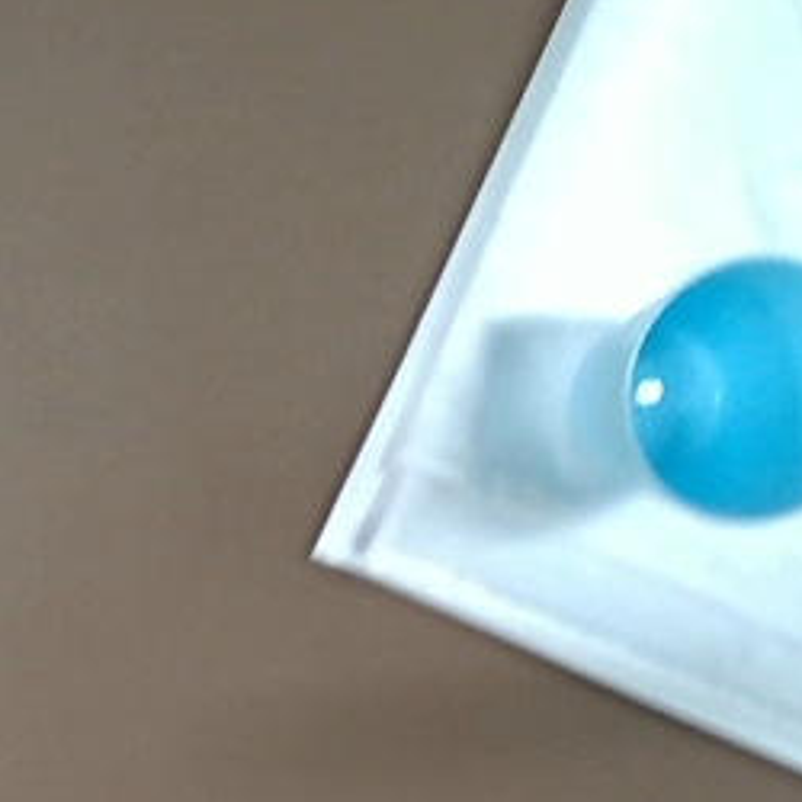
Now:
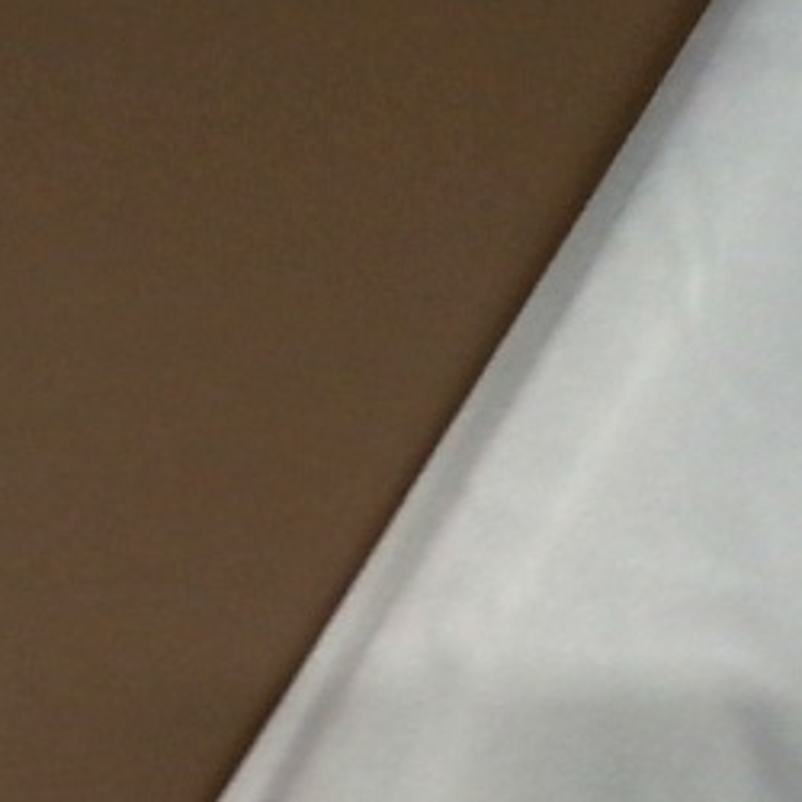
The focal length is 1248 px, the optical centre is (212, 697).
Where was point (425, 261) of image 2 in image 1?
[459, 60]
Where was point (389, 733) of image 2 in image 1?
[466, 383]
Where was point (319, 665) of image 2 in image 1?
[417, 346]
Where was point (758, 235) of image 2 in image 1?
[687, 4]
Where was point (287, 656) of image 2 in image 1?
[395, 343]
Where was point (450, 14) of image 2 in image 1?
out of view
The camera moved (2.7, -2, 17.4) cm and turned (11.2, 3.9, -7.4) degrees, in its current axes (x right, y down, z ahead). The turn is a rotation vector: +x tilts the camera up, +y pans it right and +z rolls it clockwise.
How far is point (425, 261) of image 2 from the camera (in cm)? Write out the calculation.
Same point in image 1: (459, 60)
Lens distortion: small
Corrected for the turn = (459, 60) rotated by (-11.2, -3.9, 7.4) degrees = (415, 376)
Shift in y = 376 - 261 = 115 px
Pixels from centre = 376 - 697 = -321 px
Depth = (focal length * move down - pixels from centre * move ahead) / shift = (1248 * (-2) - (-321) * 17.4) / 115 = (-2496 - (-5585.4)) / 115 = 3089.4 / 115 = 26.9 cm
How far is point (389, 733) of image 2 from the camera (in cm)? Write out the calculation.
Same point in image 1: (466, 383)
Lens distortion: small
Corrected for the turn = (466, 383) rotated by (-11.2, -3.9, 7.4) degrees = (394, 663)
Shift in y = 663 - 733 = -70 px
Pixels from centre = 663 - 697 = -34 px
Depth = (focal length * move down - pixels from centre * move ahead) / shift = (1248 * (-2) - (-34) * 17.4) / (-70) = (-2496 - (-591.6)) / (-70) = -1904.4 / (-70) = 27.2 cm
